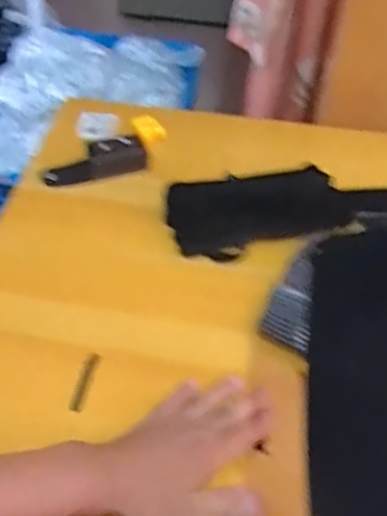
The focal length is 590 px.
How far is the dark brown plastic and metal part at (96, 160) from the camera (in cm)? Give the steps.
Edge pixels: (41, 175), (147, 153)
Real size ≈ 13.6 cm
Size in the image = √((147 − 41)² + (175 − 153)²) = 108 px
Depth = focal length × real size ÷ size in the image = 590 × 13.6 ÷ 108 = 74.3 cm
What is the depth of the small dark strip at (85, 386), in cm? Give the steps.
Edge pixels: (95, 353), (73, 411)
Real size ≈ 5.7 cm
Size in the image = √((95 − 73)² + (411 − 353)²) = 62 px
Depth = focal length × real size ÷ size in the image = 590 × 5.7 ÷ 62 = 54.2 cm
